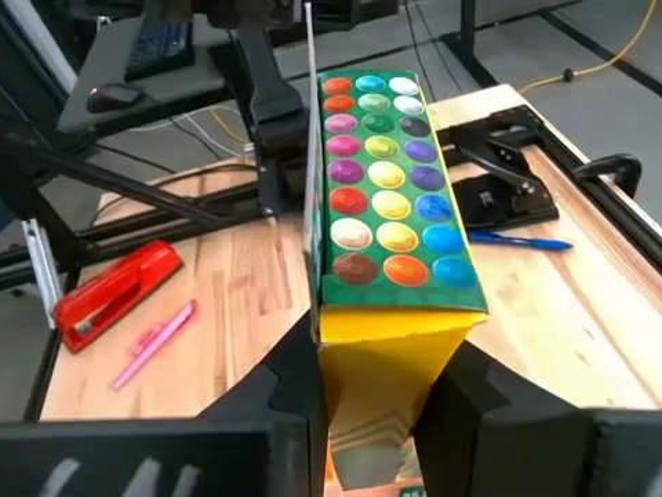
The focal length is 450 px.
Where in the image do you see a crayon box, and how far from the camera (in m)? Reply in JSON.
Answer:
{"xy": [389, 207], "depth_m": 0.077}

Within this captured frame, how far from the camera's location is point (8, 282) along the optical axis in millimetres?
666

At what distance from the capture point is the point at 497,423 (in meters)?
0.06

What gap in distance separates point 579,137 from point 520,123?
60.09 inches

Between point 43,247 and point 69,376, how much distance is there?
183 mm

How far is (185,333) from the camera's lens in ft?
1.80

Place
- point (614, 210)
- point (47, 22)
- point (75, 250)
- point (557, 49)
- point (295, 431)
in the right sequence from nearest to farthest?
1. point (295, 431)
2. point (614, 210)
3. point (75, 250)
4. point (557, 49)
5. point (47, 22)

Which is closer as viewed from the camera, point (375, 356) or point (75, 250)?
point (375, 356)

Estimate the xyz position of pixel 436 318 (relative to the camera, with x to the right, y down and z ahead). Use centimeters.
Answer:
(1.5, 1.0, 6.4)

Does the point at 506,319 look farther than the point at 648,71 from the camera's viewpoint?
No

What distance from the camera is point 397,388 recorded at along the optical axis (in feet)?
0.25

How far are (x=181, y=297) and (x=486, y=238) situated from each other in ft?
1.32

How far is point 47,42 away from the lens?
2.74m

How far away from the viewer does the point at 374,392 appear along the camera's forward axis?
76 millimetres

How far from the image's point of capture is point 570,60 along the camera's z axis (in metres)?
2.40

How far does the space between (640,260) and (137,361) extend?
1.949ft

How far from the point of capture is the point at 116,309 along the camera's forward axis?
572 millimetres

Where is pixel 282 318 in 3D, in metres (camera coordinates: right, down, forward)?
(-0.059, 0.084, 0.539)
